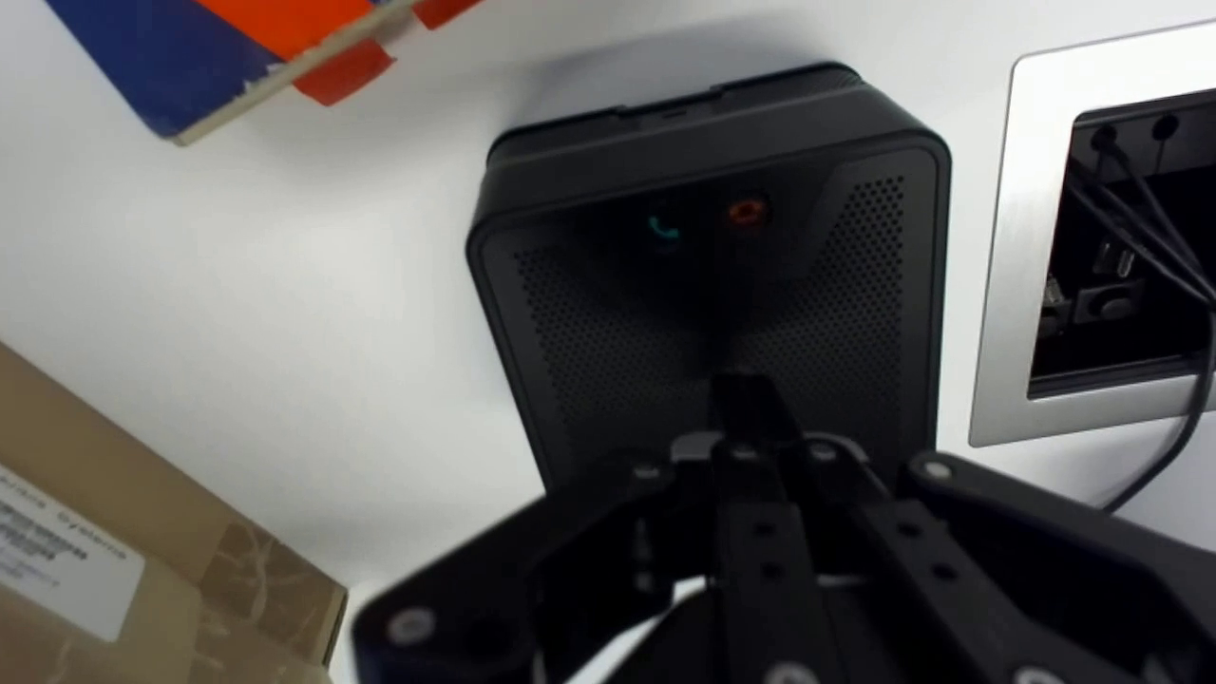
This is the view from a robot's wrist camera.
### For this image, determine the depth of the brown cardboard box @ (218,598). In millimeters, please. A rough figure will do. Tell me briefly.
262 mm from the camera.

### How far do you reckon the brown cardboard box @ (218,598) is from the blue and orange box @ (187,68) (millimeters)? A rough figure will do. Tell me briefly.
Estimated: 195 mm.

